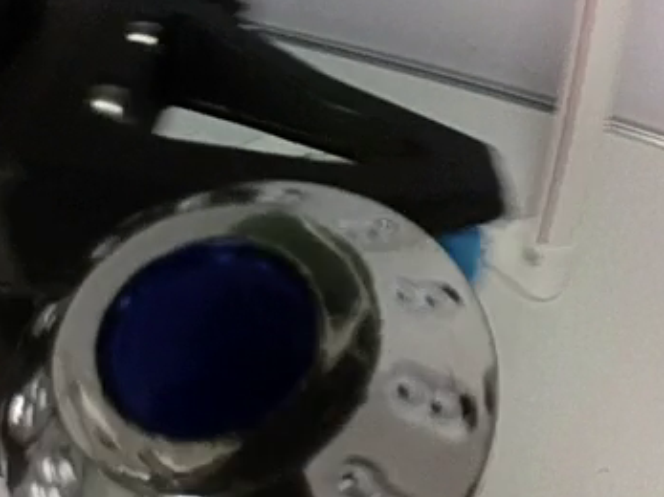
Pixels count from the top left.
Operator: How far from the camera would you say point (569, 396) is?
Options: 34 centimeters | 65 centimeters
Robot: 34 centimeters
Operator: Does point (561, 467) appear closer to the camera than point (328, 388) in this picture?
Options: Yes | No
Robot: No
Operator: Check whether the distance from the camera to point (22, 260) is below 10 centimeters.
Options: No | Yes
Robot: Yes
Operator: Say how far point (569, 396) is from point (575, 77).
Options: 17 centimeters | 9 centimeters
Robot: 17 centimeters
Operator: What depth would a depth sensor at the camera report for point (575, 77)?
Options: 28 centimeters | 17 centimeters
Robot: 28 centimeters
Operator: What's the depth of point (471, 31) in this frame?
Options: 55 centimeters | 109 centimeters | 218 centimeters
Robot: 55 centimeters
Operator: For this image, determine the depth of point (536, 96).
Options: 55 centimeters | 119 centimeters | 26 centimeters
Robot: 55 centimeters
